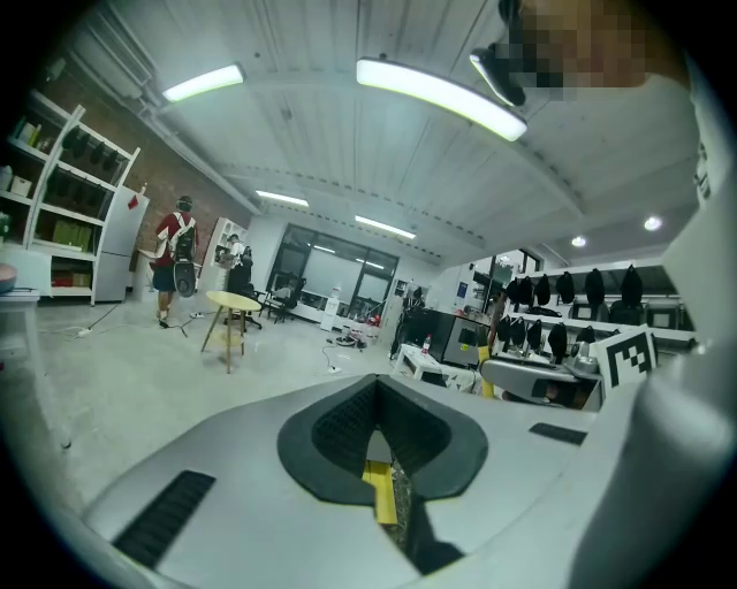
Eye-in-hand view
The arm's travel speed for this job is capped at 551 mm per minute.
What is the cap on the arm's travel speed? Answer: 551 mm per minute
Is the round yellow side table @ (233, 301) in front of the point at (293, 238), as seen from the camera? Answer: yes
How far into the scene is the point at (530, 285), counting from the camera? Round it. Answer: ~1.4 m
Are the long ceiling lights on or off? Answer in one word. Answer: on
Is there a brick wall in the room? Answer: Yes, there is a brick wall on the left side.
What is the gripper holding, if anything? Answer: nothing clearly visible
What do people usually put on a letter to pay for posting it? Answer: a postage stamp
